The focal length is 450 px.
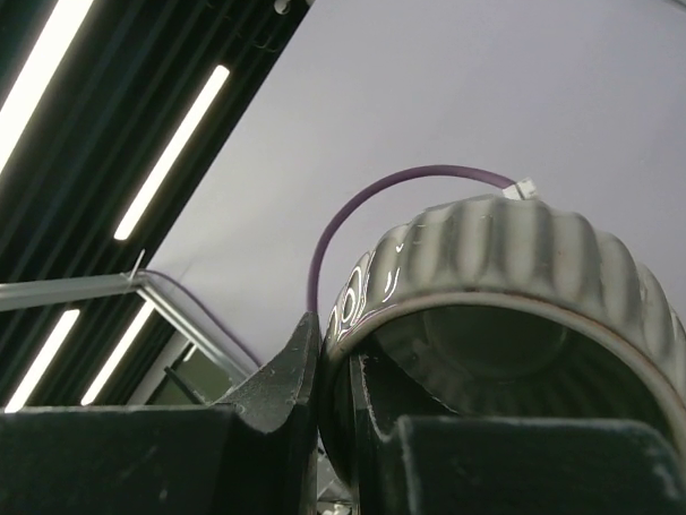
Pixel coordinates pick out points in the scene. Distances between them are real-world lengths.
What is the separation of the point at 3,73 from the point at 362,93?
1513 mm

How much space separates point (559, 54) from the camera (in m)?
0.759

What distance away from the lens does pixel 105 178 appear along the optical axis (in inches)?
90.70

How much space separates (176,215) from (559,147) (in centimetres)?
257.4

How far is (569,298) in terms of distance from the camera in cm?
9.4

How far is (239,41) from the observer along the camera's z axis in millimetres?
2393

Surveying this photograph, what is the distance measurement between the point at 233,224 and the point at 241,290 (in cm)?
13.9

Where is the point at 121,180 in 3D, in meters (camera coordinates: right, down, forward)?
(-1.196, -0.416, 2.402)

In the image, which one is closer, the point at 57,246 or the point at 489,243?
the point at 489,243

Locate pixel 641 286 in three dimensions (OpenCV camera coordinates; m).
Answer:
(0.072, 0.007, 0.104)

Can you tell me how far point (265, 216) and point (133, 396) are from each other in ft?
10.849

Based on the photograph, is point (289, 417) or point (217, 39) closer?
point (289, 417)

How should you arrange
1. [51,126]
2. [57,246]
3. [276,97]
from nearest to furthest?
[276,97], [51,126], [57,246]

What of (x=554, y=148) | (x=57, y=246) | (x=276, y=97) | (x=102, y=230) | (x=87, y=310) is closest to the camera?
(x=554, y=148)

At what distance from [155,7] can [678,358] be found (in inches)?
93.99

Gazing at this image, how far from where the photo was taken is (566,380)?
0.148 metres

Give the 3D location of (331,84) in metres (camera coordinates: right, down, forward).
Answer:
(-0.023, -0.339, 0.869)

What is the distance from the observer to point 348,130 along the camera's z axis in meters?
0.864

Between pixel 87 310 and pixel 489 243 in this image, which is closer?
pixel 489 243

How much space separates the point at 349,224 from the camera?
2.858ft

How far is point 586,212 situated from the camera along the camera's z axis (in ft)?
2.487

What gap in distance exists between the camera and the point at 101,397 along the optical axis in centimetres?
335.5

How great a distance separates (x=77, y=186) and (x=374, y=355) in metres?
2.524
